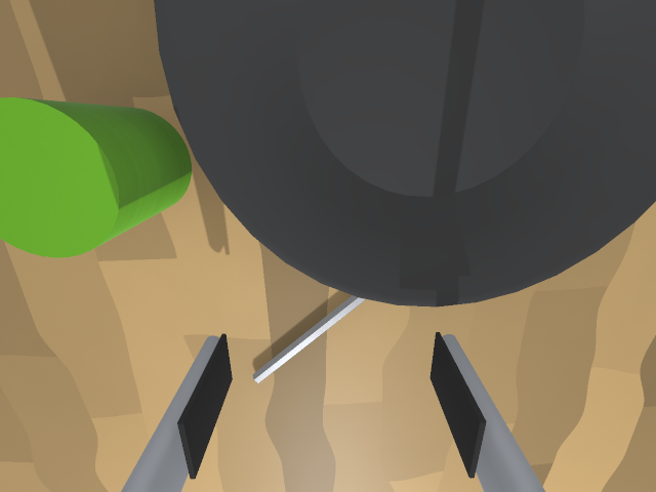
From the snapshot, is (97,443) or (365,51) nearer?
(365,51)

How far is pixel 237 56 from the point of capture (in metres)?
0.089

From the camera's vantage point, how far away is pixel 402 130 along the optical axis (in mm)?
105

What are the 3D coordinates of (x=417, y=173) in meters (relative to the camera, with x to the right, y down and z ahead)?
(0.030, -0.024, 0.110)

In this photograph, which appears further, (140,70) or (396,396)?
(396,396)

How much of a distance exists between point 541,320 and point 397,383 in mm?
65

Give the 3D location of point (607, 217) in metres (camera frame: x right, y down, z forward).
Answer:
(0.085, -0.009, 0.100)

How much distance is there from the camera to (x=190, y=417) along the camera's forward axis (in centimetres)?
8.0

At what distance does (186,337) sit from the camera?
0.443 ft

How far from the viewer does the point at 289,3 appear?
0.298 feet

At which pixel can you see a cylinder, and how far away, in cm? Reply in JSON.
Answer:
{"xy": [83, 173], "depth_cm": 7.0}

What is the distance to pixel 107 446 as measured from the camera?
0.155m

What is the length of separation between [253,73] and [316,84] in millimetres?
19

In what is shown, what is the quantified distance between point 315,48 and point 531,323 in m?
0.131

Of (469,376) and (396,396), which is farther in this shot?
(396,396)

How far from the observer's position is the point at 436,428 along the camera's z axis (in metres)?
0.155

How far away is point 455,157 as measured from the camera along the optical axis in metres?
0.108

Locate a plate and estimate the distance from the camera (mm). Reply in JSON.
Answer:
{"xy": [420, 133], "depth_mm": 105}
